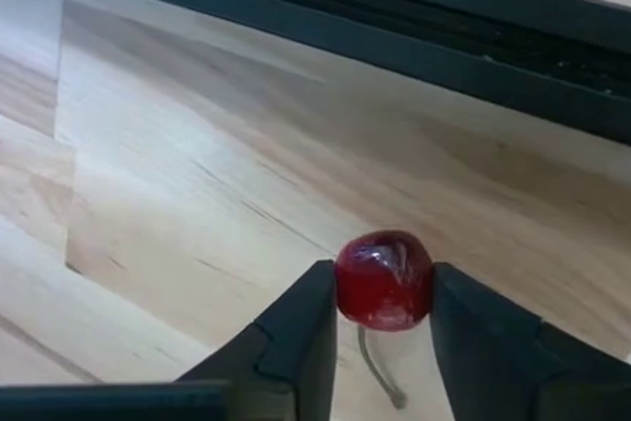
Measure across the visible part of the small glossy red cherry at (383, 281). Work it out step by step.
Physical span ≈ 2.2 cm
Opposite edges: (383, 230), (383, 329)
Apparent span = 329 − 230 = 99 px
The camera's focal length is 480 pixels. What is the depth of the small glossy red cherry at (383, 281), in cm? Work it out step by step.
Depth = focal length × physical span / apparent span = 480 × 2.2 / 99 = 10.7 cm
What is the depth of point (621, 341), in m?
0.105
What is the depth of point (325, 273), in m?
0.098
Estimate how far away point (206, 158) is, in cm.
14.0
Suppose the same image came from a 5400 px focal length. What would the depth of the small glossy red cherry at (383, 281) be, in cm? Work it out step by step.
Depth = focal length × physical span / apparent span = 5400 × 2.2 / 99 = 120.0 cm
